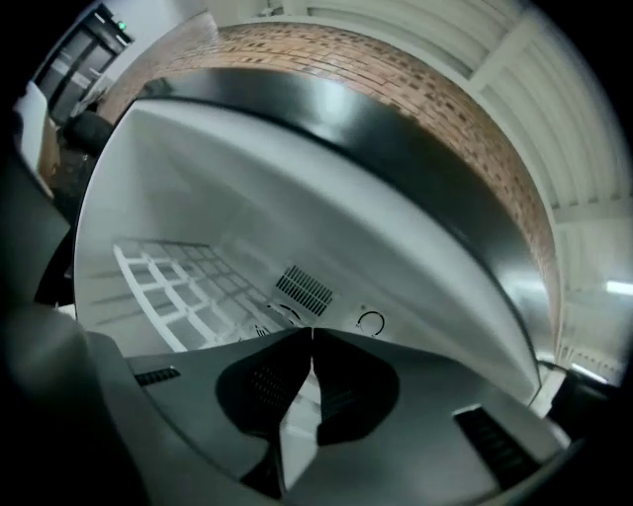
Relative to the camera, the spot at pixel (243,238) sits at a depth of 0.24 metres.
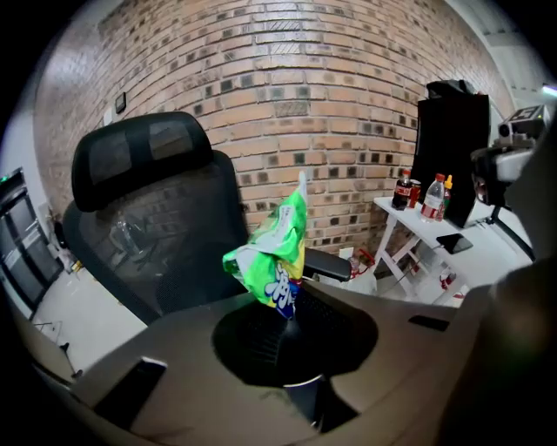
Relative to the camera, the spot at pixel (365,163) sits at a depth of 0.49 metres.
